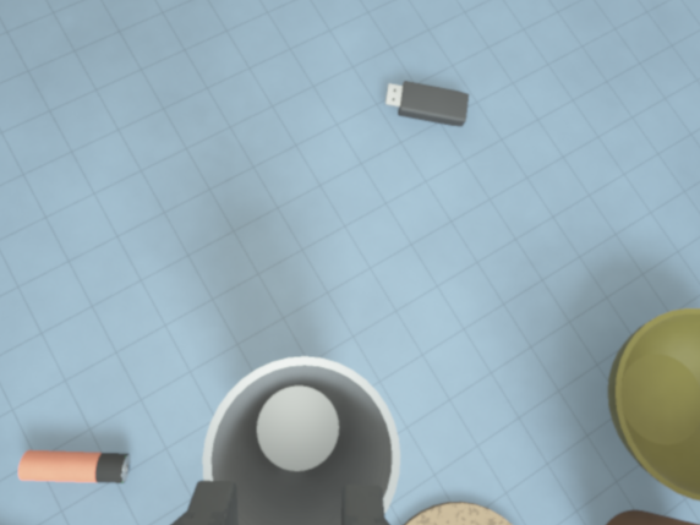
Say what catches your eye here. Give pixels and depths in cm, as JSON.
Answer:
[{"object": "cup", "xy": [300, 453], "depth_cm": 28.0}, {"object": "plug", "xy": [428, 103], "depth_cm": 32.4}, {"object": "bowl", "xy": [677, 402], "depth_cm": 31.0}, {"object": "battery", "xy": [75, 466], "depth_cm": 25.6}]

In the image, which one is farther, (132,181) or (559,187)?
(559,187)

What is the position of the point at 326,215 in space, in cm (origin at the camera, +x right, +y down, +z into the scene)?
(-1.4, -2.8, 31.2)

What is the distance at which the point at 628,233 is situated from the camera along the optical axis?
333 mm

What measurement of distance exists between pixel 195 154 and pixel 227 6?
10.2 centimetres

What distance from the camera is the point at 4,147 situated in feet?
0.977

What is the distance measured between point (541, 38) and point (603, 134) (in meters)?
0.077

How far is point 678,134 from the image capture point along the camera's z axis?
0.352 meters

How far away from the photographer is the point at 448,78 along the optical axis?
34.0 cm

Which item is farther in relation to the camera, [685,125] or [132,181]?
[685,125]

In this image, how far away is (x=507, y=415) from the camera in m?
0.301

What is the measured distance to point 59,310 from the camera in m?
0.284

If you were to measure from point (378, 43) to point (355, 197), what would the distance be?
10.6 centimetres

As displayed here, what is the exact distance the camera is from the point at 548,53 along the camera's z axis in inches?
13.88

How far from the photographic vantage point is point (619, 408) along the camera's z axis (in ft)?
0.892

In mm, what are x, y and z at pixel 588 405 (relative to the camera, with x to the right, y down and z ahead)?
(139, 84, 308)

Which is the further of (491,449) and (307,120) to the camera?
(307,120)

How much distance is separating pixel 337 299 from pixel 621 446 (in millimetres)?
185
